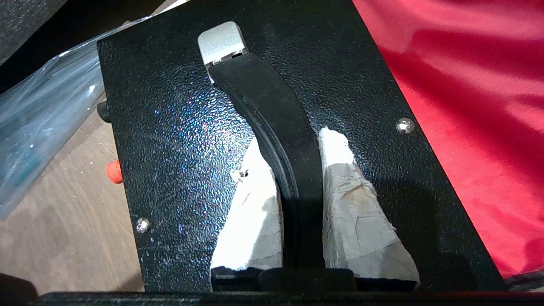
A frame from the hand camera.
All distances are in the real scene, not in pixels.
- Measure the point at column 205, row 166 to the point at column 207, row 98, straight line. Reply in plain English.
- The segment joining the point at column 205, row 166 and the point at column 207, row 98 has a length of 4.1 centimeters.
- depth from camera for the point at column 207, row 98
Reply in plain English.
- Relative to the camera, the point at column 207, row 98 sits at a depth of 16.4 centimeters.
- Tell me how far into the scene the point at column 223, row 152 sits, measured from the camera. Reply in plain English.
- Seen from the camera, the point at column 223, row 152 lies at a depth of 15.6 centimeters.
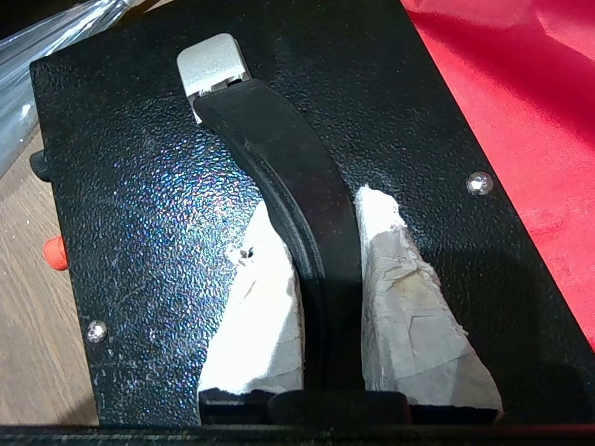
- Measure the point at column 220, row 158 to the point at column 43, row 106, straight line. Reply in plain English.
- The segment joining the point at column 220, row 158 and the point at column 43, row 106 has a length of 9.1 centimeters.
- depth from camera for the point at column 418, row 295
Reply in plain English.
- Relative to the camera, the point at column 418, row 295 sits at a depth of 8.8 centimeters.
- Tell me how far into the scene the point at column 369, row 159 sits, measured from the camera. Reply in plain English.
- Seen from the camera, the point at column 369, row 159 lies at a depth of 15.8 centimeters.
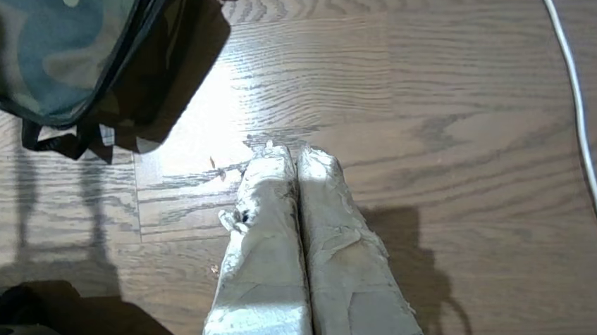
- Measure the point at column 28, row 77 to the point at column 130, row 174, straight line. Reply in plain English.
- The segment joining the point at column 28, row 77 and the point at column 130, row 174 has a length of 19.5 centimeters.
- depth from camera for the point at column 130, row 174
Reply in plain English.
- Relative to the camera, the point at column 130, row 174 sits at a depth of 55.5 centimeters.
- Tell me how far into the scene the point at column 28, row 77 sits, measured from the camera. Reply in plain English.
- Seen from the camera, the point at column 28, row 77 lies at a depth of 38.3 centimeters.
